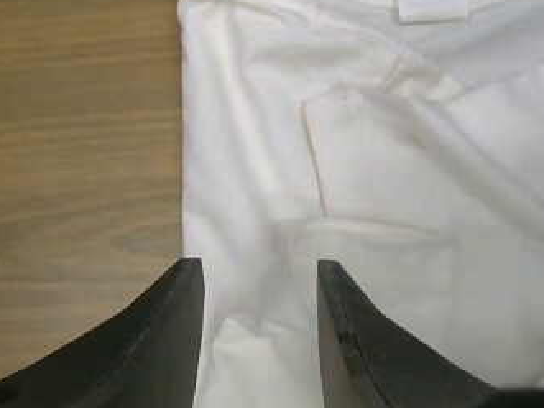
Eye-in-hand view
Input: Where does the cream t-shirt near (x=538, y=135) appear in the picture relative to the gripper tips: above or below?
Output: above
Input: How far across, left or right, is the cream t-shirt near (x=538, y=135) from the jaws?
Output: right: 0.116 meters
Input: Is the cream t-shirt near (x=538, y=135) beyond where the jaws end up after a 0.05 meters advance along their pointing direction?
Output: yes
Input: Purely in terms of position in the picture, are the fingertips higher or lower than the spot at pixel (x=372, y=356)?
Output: higher
